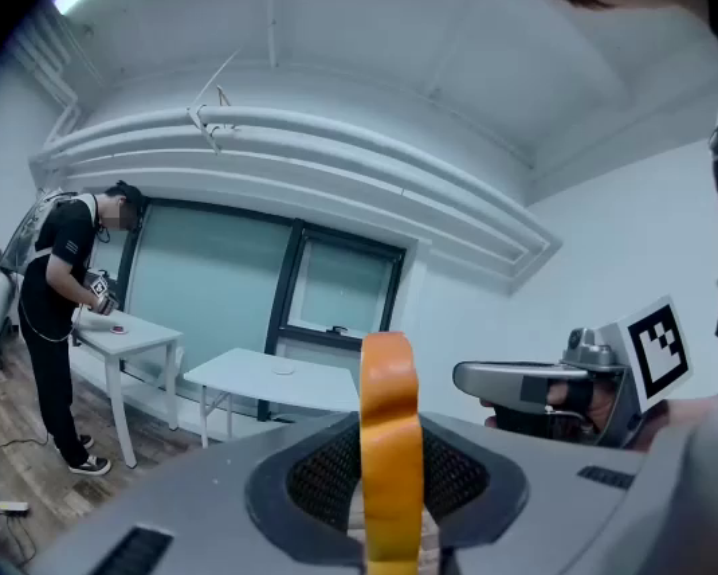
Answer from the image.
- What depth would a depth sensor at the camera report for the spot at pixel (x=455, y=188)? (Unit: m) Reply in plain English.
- Approximately 1.17 metres.
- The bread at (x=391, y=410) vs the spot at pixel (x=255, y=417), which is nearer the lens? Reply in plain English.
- Closer: the bread at (x=391, y=410)
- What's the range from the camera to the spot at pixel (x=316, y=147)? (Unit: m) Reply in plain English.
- That's 1.07 metres.
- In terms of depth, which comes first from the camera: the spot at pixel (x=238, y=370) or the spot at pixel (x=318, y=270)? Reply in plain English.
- The spot at pixel (x=238, y=370) is closer to the camera.
